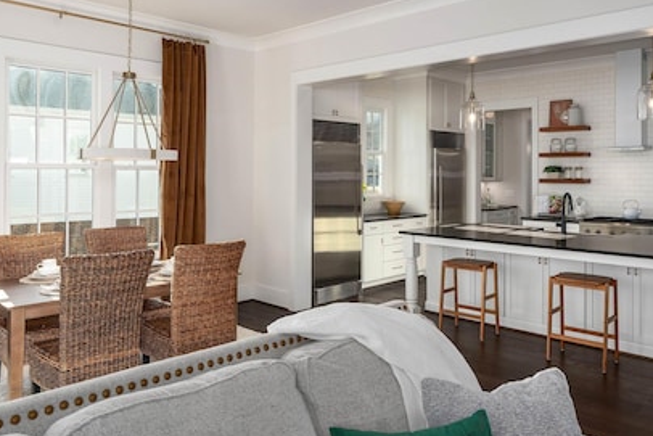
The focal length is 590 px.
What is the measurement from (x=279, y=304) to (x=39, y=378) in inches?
123

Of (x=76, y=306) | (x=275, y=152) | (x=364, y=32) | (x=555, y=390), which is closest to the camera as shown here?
(x=555, y=390)

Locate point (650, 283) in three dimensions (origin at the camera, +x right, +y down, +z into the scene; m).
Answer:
(2.41, 0.49, 4.29)

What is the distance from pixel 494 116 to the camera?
8.97 metres

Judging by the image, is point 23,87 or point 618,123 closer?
point 23,87

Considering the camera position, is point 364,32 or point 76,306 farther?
point 364,32

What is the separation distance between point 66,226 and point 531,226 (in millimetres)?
4861

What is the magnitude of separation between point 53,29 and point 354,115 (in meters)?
3.11

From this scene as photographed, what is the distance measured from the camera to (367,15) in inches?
200

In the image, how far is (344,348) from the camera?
1618 mm

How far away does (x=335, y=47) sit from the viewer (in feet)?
17.8

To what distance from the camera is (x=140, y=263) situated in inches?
122

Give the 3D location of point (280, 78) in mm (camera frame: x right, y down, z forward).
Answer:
(-469, -1443, 6050)

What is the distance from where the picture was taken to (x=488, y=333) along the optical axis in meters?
5.05

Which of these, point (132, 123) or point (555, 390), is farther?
point (132, 123)

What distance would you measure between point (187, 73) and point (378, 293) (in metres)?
3.20

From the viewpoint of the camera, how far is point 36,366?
324cm

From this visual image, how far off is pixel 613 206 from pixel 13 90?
623 centimetres

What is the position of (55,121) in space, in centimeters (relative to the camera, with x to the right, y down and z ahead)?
(-227, -81, 500)

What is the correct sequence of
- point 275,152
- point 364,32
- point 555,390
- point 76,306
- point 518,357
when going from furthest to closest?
point 275,152 → point 364,32 → point 518,357 → point 76,306 → point 555,390

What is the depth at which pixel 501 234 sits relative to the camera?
204 inches

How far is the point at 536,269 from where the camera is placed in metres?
4.95

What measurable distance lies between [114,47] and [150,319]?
107 inches
